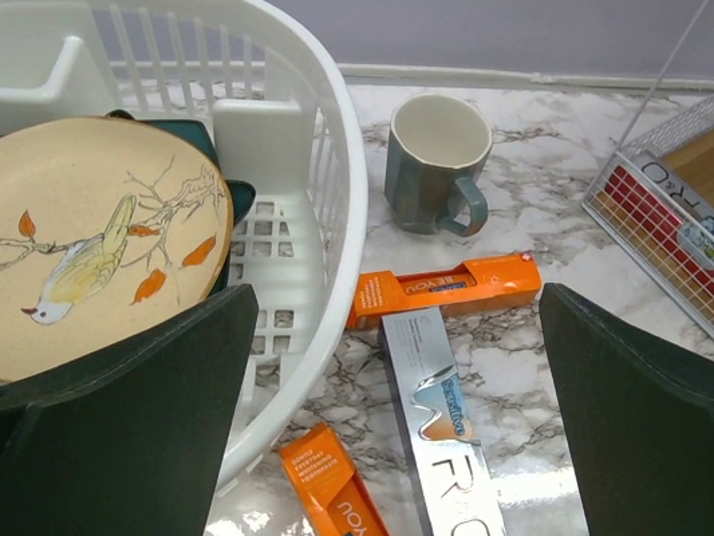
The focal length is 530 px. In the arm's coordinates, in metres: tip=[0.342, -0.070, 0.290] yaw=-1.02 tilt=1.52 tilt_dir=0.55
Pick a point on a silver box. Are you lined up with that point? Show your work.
Silver box: at (457, 495)
Spot straight below the gripper: (348, 479)
Error right in the picture ≈ 0.070 m
Error up in the picture ≈ -0.009 m
Picture right, in the arm's axes = (cos(yaw), sin(yaw)) = (cos(-1.02), sin(-1.02)) = (0.523, -0.852)
Picture up, in the arm's axes = (-sin(yaw), cos(yaw)) = (0.852, 0.523)
Move = error right × picture right + error up × picture up = 0.070 × (0.523, -0.852) + (-0.009) × (0.852, 0.523) = (0.029, -0.064) m
New position = tip + move = (0.342, -0.070) + (0.029, -0.064) = (0.371, -0.134) m
Length of the move = √(0.029² + (-0.064)²) = 0.070 m
Lined up (within 0.02 m)? 0.070 ≥ 0.02, so no
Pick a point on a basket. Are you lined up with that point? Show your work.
Basket: at (85, 36)
Spot straight below the gripper: (348, 479)
Error right in the picture ≈ -0.246 m
Error up in the picture ≈ 0.308 m
Picture right, in the arm's axes = (cos(yaw), sin(yaw)) = (cos(-1.02), sin(-1.02)) = (0.523, -0.852)
Picture up, in the arm's axes = (-sin(yaw), cos(yaw)) = (0.852, 0.523)
Move = error right × picture right + error up × picture up = -0.246 × (0.523, -0.852) + 0.308 × (0.852, 0.523) = (0.134, 0.371) m
New position = tip + move = (0.342, -0.070) + (0.134, 0.371) = (0.476, 0.301) m
Length of the move = √(0.134² + 0.371²) = 0.394 m
Lined up (within 0.02 m)? 0.394 ≥ 0.02, so no
